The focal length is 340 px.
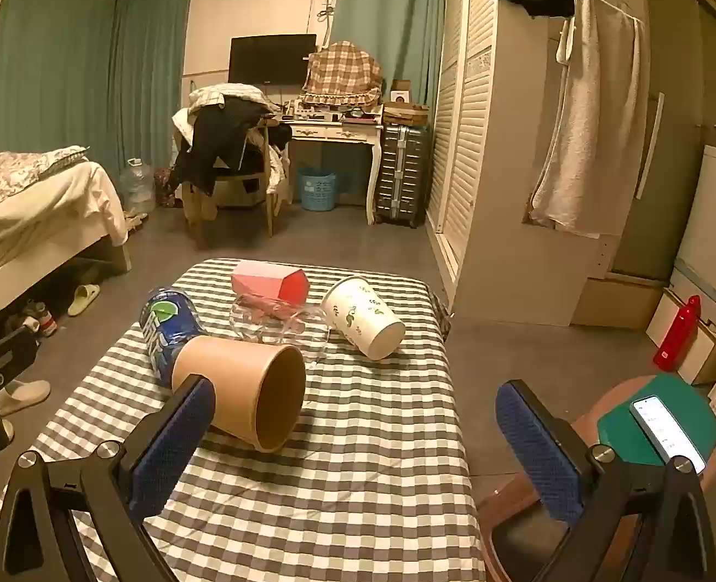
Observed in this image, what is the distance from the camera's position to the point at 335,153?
250.4cm

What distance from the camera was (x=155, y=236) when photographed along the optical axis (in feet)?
6.36

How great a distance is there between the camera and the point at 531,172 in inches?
42.23

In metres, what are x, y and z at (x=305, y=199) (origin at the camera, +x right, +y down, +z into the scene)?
(-0.409, -0.708, 2.545)

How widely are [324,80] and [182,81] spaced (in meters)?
1.45

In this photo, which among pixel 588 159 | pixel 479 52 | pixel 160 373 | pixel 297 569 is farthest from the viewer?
pixel 479 52

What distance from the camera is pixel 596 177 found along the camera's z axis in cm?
100.5

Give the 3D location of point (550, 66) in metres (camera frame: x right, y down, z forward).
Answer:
(0.700, -0.808, 0.873)

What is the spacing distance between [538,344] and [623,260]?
2.057ft

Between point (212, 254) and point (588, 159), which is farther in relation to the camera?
point (212, 254)

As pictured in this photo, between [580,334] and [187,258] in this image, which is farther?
[187,258]

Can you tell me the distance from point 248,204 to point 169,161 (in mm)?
1249

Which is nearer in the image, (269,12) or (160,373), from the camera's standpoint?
(160,373)

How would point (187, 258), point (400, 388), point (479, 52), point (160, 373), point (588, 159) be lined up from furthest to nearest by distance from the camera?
point (187, 258) > point (479, 52) > point (588, 159) > point (400, 388) > point (160, 373)

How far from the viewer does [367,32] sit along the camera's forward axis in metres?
2.08

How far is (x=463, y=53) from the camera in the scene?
1.48m

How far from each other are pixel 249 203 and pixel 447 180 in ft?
4.72

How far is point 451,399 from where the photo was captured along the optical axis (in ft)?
1.05

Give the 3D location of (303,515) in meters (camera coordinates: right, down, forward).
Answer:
(-0.039, 0.164, 0.205)

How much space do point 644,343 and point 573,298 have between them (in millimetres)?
575

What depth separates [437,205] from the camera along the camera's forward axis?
2075mm

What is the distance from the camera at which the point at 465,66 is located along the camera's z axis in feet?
4.95

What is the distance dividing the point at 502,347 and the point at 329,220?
1.59 meters
